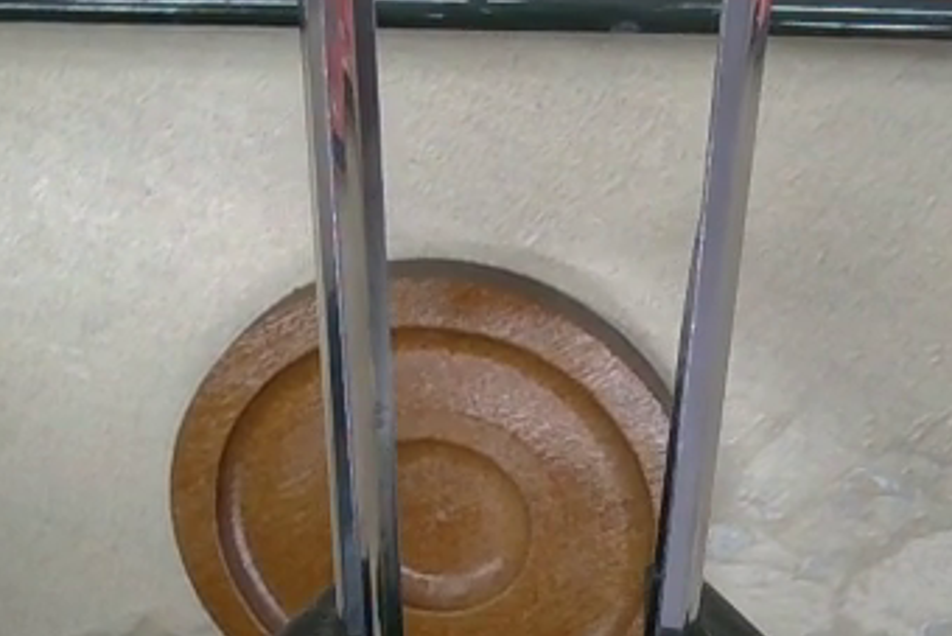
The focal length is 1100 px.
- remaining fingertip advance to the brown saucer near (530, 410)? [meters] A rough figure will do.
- About 0.06 meters.
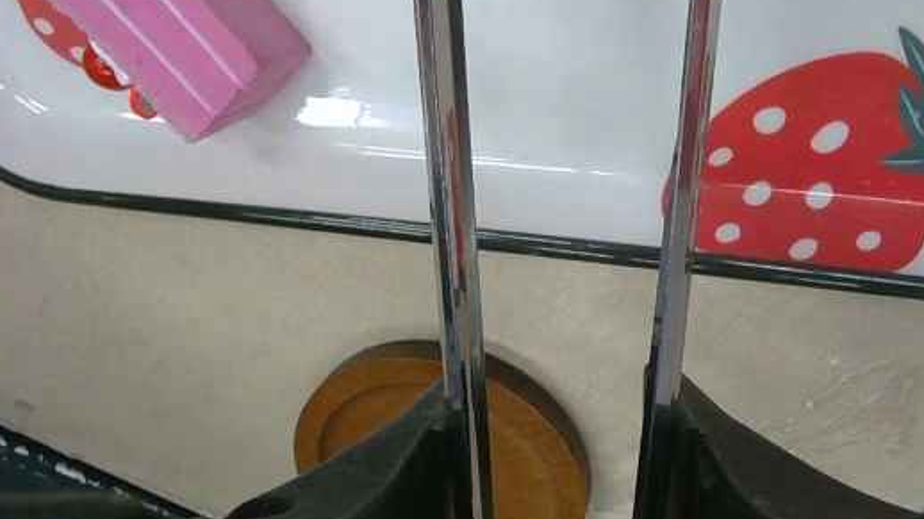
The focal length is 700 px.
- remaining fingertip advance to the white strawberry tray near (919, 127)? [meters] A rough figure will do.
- About 0.07 meters.
